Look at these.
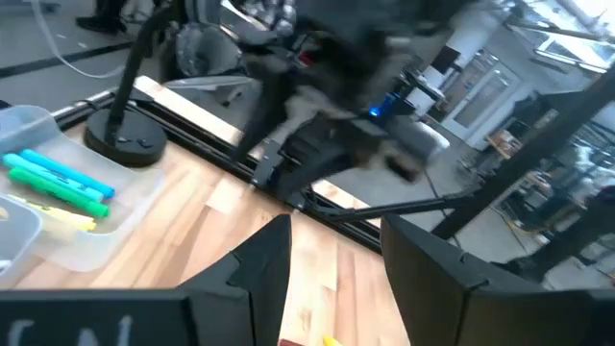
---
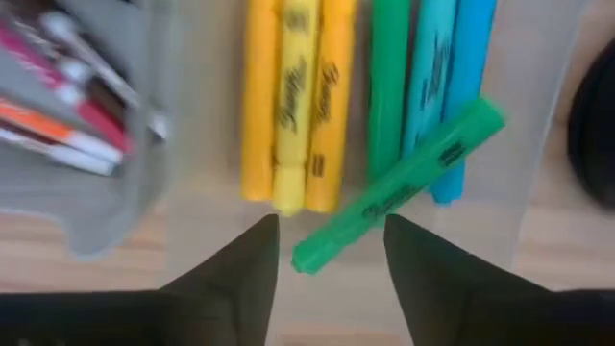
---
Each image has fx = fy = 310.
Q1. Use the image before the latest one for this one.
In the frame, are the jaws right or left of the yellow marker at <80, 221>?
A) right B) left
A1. A

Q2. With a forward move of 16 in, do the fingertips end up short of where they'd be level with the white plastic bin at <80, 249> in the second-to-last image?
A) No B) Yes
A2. A

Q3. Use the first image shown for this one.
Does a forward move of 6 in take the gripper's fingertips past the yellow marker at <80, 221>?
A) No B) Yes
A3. A

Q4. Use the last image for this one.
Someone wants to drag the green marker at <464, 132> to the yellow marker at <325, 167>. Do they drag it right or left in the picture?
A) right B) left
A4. B

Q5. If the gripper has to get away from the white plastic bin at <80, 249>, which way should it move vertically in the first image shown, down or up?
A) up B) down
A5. A

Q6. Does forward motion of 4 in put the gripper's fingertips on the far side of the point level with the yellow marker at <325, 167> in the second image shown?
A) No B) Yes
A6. B

